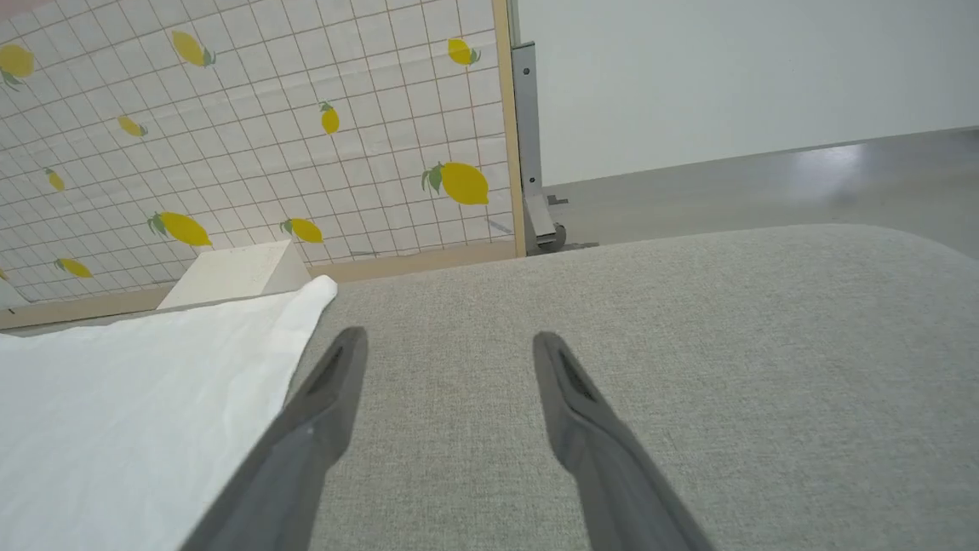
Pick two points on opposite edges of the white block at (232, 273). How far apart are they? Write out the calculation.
Real size ≈ 25.0 cm
Edges: (178, 281), (303, 263)
Apparent size = √((303 - 178)² + (281 - 263)²) = 126 px
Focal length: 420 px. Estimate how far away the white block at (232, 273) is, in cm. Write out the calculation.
Depth = focal length × real size / apparent size = 420 × 25.0 / 126 = 83.3 cm
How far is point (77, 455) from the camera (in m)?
0.239
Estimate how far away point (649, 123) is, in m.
0.841
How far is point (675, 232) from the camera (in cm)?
88.1
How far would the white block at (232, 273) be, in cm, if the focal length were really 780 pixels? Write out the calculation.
Depth = focal length × real size / apparent size = 780 × 25.0 / 126 = 154.8 cm
